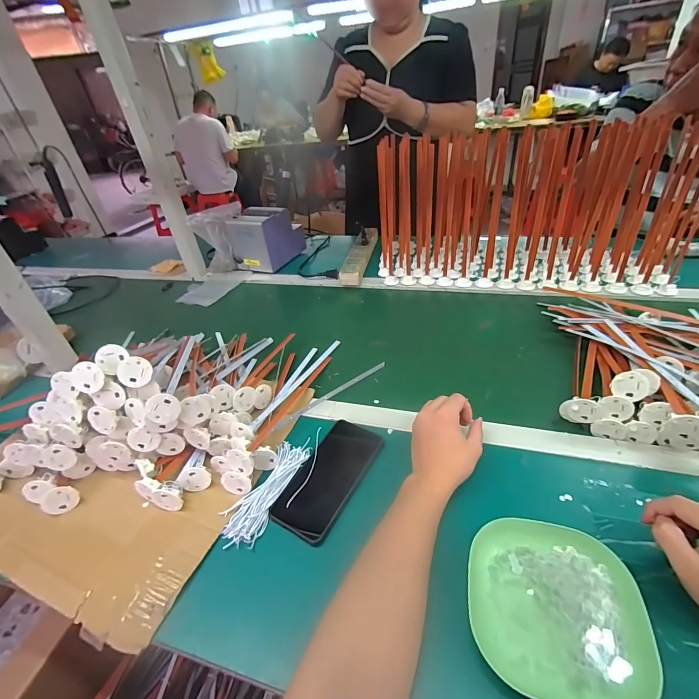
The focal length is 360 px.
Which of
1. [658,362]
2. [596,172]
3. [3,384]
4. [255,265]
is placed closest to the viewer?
[658,362]

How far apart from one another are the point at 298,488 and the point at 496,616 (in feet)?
0.800

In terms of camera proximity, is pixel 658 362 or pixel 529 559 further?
pixel 658 362

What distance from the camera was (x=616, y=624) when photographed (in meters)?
0.319

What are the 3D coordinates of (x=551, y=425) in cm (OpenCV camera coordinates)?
(28.6, 10.8, 51.5)

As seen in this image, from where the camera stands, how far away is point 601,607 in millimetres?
329

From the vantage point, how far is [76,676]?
71.7cm

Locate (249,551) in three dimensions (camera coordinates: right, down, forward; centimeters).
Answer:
(-11.2, 22.7, 40.7)

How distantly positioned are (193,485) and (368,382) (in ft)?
0.986

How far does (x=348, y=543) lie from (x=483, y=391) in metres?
0.314

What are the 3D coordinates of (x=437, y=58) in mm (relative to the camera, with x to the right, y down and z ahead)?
(257, -849, 1057)

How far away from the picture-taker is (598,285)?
0.761m

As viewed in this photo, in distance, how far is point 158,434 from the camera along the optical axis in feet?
1.563

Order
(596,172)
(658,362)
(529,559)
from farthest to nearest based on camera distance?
(596,172) > (658,362) > (529,559)

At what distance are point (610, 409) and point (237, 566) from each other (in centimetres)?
48.9

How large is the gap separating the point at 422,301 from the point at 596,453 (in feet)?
1.587

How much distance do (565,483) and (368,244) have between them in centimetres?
78.1

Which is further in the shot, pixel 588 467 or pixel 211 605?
pixel 588 467

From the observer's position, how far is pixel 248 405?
1.788ft

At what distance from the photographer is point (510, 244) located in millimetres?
788

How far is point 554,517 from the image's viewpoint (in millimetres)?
406

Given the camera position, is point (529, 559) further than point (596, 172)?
No

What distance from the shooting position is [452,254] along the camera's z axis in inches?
34.42
